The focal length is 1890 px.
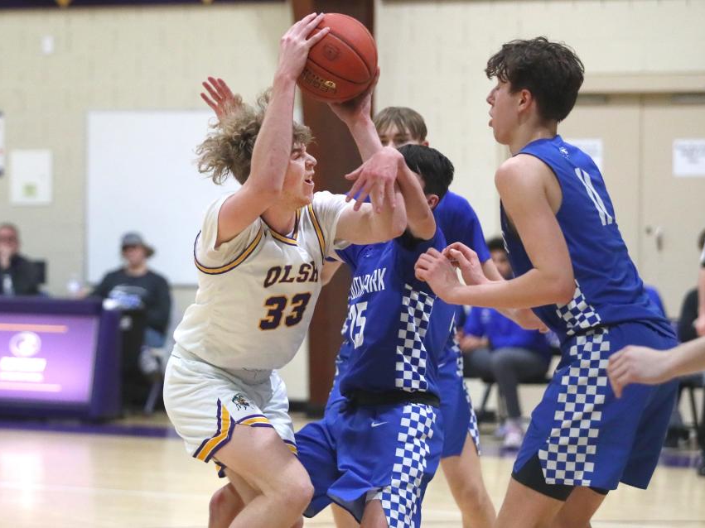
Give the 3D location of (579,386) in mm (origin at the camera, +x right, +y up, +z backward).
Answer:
(608, -327, -5046)

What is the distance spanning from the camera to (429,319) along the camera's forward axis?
6026 mm

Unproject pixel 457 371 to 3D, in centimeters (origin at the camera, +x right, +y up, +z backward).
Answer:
(40, -41, -715)

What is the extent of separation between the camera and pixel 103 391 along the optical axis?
1625cm

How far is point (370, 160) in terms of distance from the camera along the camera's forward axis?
215 inches

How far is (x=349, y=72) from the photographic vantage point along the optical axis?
5.71 metres

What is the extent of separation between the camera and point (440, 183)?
6036 millimetres

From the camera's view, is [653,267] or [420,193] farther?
[653,267]

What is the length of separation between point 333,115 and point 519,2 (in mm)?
2443

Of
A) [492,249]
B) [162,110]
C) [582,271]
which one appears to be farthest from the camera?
[162,110]

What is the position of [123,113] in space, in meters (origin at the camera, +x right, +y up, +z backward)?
(-2.34, 1.54, -19.30)

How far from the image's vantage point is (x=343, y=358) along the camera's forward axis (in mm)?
6640

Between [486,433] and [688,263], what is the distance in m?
2.84

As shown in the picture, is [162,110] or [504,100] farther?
[162,110]

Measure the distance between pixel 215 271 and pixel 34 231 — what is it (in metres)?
14.3

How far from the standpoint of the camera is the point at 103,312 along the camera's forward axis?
1624 centimetres

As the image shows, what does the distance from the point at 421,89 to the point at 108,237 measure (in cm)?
364

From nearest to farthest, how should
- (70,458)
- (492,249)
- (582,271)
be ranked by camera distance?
(582,271) → (70,458) → (492,249)

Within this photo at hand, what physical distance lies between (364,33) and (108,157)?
44.8 feet

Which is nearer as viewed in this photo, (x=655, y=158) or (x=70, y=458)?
(x=70, y=458)

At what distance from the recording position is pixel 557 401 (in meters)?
5.06

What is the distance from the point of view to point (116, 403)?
16644mm

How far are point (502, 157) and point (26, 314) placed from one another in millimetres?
4735
